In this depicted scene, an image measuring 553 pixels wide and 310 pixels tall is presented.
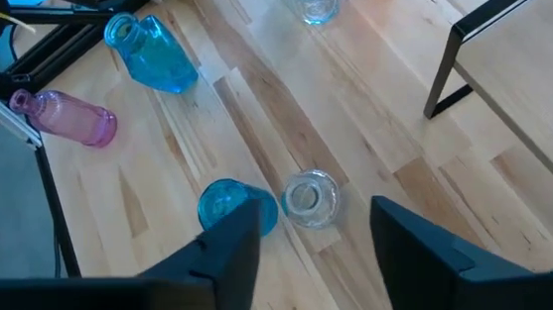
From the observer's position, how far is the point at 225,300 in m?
0.064

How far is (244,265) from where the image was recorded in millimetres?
79

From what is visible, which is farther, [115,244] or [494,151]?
[115,244]

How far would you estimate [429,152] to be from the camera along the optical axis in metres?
0.358

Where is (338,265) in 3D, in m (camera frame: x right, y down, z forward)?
(0.071, 0.127, 0.365)

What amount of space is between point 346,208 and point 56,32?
0.603 meters

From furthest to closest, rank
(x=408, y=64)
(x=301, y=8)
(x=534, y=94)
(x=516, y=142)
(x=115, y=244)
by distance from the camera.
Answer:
(x=115, y=244)
(x=301, y=8)
(x=408, y=64)
(x=516, y=142)
(x=534, y=94)

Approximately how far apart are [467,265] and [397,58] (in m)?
0.379

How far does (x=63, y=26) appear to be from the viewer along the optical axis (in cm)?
59.1

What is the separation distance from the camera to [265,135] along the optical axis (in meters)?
0.431

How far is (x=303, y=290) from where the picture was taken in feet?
1.218

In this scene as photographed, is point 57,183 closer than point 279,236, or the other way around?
point 279,236

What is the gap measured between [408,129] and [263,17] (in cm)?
26.6

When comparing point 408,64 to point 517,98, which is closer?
point 517,98

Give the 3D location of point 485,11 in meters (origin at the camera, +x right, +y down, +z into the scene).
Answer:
(0.132, -0.091, 0.197)

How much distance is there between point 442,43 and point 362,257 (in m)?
0.271

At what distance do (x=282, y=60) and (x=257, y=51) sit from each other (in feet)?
0.142

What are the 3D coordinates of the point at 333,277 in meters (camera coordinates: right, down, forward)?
(0.065, 0.140, 0.363)

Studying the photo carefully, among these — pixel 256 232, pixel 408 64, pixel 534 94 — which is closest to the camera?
pixel 256 232

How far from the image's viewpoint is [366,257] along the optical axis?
0.356m

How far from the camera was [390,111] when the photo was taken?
15.07 inches

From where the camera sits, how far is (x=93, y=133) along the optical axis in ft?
1.617

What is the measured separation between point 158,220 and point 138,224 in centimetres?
3.4
